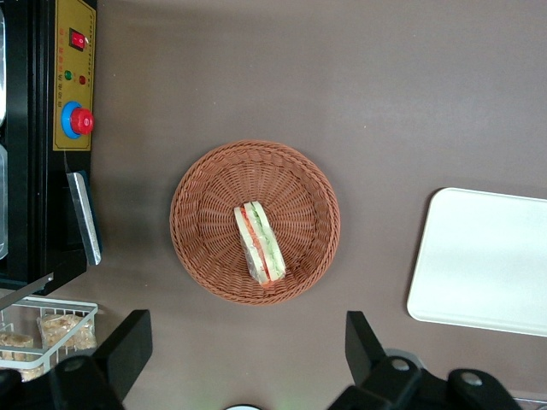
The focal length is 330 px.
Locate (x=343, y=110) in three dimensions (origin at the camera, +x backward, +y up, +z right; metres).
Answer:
(-0.577, 0.173, 0.117)

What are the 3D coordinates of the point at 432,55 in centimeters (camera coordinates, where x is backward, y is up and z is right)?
(-55.3, 25.9, 26.2)

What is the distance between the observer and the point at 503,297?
0.633 metres

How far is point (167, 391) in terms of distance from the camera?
713 millimetres

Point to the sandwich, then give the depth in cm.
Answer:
(259, 243), 54.4 cm

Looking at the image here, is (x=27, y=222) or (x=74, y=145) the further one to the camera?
(x=74, y=145)

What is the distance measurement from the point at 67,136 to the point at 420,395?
57.0cm

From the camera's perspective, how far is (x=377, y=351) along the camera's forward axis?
0.114 m

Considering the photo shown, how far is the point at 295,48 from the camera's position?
22.03 inches

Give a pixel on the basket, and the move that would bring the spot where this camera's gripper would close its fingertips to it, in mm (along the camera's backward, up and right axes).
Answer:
[206,179], offset (-426, 105, -111)

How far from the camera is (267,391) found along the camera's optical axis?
2.307ft

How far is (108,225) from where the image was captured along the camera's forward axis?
63.8 cm

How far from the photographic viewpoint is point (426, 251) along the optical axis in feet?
2.031

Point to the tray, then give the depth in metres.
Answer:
(479, 260), 0.620 metres

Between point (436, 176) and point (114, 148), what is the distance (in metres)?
0.588

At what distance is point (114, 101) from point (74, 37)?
0.117 m

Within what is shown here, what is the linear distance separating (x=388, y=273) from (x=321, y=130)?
0.300m

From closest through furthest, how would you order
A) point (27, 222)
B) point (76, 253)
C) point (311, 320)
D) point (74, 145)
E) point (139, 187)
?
point (27, 222) → point (74, 145) → point (76, 253) → point (139, 187) → point (311, 320)

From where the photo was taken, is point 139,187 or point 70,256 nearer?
point 70,256

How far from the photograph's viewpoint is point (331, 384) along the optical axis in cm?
69.3
